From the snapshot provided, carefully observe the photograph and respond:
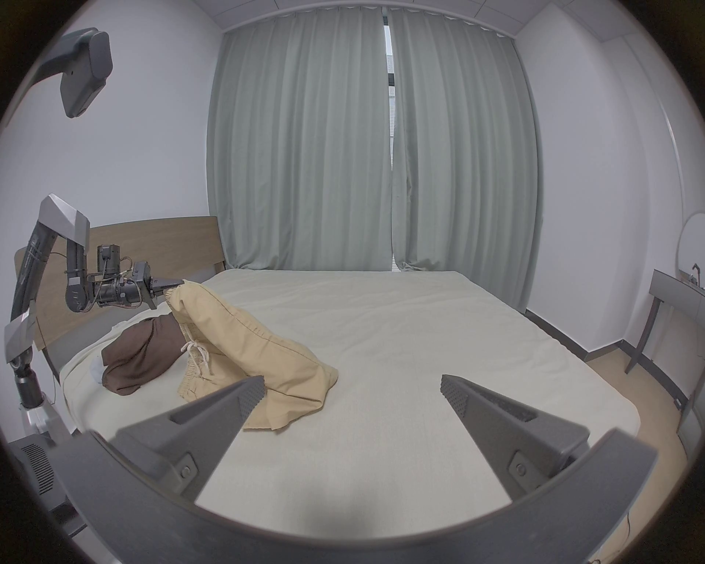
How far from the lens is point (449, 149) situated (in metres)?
1.118

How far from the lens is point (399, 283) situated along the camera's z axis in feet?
3.805

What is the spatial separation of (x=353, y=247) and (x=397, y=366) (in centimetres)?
109.2

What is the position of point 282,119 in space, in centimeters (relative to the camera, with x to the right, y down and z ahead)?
(-51.7, -121.5, 110.7)

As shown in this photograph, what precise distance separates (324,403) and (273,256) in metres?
1.320

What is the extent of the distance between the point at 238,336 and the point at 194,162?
1674 mm

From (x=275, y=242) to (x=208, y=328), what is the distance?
1.235 metres

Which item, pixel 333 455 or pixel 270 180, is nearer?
pixel 333 455

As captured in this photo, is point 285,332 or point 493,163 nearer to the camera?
point 285,332

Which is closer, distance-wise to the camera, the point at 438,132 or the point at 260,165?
the point at 438,132

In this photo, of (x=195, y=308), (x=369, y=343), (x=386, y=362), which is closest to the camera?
(x=195, y=308)

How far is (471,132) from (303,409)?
6.131 ft

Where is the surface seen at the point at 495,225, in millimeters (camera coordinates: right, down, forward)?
(1136, -450, 1258)

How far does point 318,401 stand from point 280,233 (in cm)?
133.1

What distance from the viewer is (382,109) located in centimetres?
108.6

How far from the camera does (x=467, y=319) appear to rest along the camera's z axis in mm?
707

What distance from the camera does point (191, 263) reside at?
1.117 metres

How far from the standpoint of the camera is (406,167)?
3.953 feet

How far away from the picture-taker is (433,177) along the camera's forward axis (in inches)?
47.05

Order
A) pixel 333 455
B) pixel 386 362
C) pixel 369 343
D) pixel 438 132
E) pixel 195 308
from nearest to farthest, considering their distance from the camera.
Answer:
pixel 333 455, pixel 195 308, pixel 386 362, pixel 369 343, pixel 438 132

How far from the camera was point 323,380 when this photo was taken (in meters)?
0.381

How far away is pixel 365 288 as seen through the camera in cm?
107.9

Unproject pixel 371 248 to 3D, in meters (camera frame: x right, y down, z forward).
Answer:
(0.149, -0.257, 1.443)
